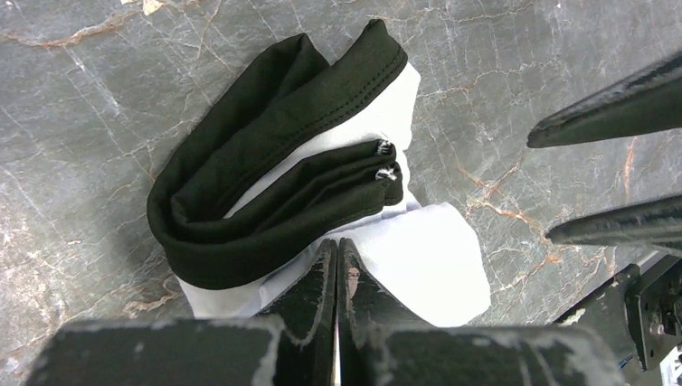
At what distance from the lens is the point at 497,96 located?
217mm

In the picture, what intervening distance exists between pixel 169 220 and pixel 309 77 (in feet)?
0.240

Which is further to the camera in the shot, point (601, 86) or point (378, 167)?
point (601, 86)

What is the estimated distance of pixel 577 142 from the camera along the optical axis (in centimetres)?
13.0

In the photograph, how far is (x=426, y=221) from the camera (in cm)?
15.5

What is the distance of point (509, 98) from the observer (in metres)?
0.223

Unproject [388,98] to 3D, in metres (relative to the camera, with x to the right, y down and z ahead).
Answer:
(0.017, -0.034, 0.142)

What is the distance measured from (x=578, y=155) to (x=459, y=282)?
16.3 centimetres

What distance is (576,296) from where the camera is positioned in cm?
26.1

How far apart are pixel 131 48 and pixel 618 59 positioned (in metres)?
0.311

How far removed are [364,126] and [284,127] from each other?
0.029 m

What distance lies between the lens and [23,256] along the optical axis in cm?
11.7

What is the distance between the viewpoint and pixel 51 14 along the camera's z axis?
120 mm

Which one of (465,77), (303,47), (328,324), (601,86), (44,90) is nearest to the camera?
(328,324)

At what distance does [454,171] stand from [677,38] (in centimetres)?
27.7

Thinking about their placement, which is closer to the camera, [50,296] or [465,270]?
[50,296]

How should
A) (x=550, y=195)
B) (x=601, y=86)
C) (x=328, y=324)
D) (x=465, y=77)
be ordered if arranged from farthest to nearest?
(x=601, y=86), (x=550, y=195), (x=465, y=77), (x=328, y=324)

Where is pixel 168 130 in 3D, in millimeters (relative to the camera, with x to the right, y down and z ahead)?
(-60, -22, 136)

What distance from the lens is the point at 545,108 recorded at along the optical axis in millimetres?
240

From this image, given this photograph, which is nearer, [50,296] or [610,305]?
[50,296]

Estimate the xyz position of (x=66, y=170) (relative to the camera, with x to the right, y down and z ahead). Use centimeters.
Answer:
(-8.6, -0.7, 12.2)

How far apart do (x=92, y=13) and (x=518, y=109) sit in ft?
0.688

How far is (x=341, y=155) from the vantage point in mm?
140
